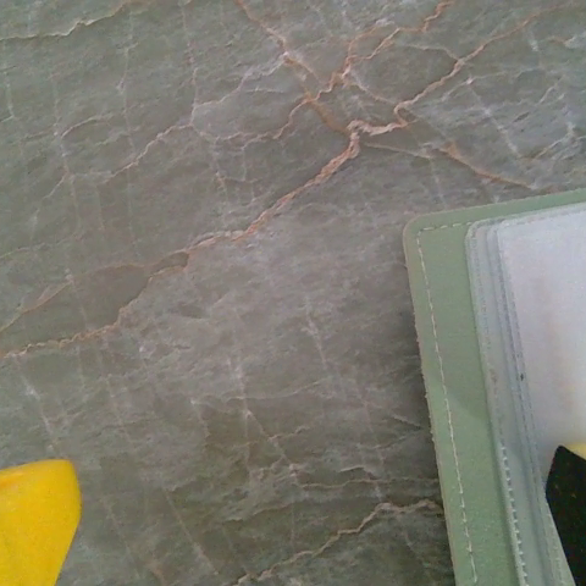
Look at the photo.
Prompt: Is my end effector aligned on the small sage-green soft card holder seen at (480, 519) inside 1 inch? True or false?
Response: false

